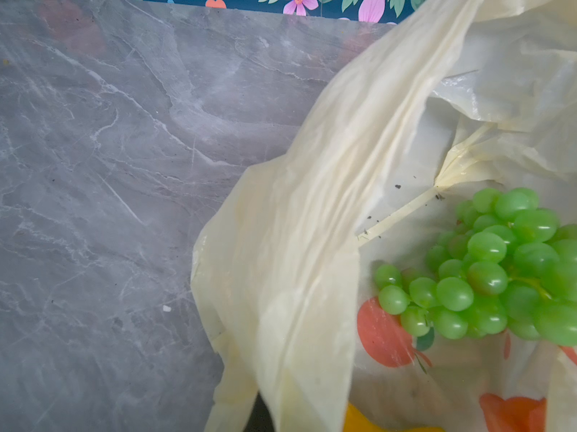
Prompt: Please tell me the depth of the spot at pixel x=249, y=37 as seen from the camera. In meters, please.
Response: 0.336 meters.

Prompt: quick q: the spot at pixel x=81, y=182 under 0.1 meters from the cam? Return a boolean.
Response: False

Prompt: Let me know the depth of the spot at pixel x=362, y=99. In meters, please.
Response: 0.063 meters.

Prompt: Verify: the spot at pixel x=94, y=318 has smaller depth from the camera than the spot at pixel x=215, y=192. Return a boolean.
Response: True

